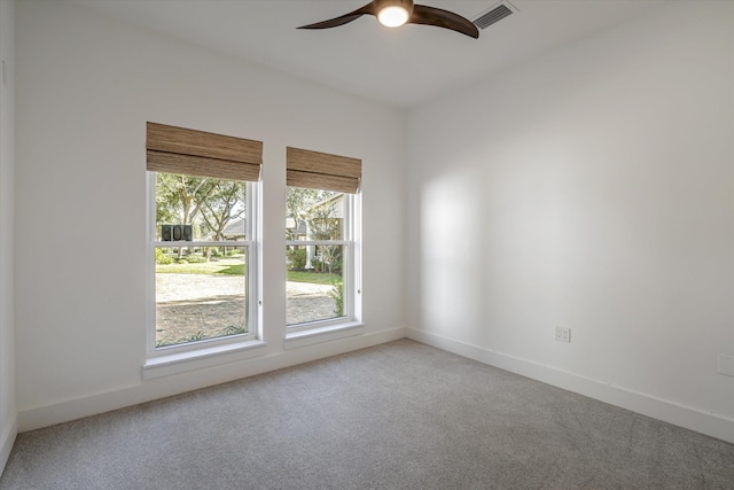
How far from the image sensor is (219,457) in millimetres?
2059

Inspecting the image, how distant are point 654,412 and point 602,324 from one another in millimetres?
650

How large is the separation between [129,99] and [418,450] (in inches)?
125

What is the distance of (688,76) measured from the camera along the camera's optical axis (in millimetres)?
2377

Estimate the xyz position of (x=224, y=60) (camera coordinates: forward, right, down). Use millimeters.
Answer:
(3113, -1245, -1610)

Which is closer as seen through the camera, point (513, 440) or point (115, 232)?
point (513, 440)

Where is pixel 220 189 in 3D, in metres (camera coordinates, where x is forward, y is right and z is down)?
(3.28, -1.34, -0.51)

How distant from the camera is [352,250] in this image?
13.8ft

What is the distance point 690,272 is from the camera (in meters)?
2.38

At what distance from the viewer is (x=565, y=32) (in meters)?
2.79

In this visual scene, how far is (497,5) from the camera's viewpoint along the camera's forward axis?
244 cm

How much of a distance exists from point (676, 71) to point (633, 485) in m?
2.59

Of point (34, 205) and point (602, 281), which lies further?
point (602, 281)

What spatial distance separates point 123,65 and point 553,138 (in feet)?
11.4

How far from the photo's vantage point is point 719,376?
227 cm

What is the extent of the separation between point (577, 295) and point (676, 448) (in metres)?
1.14

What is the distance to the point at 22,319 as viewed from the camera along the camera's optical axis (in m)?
2.32

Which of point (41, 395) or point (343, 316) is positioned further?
point (343, 316)

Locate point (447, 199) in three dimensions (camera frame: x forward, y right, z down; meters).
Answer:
(3.99, 0.90, -0.51)

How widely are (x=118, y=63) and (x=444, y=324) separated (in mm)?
3777

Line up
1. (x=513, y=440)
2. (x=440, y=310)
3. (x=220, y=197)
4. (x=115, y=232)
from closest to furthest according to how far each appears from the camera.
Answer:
(x=513, y=440) < (x=115, y=232) < (x=220, y=197) < (x=440, y=310)

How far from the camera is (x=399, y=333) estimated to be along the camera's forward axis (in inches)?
175

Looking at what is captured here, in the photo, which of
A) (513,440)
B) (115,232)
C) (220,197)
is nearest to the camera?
(513,440)
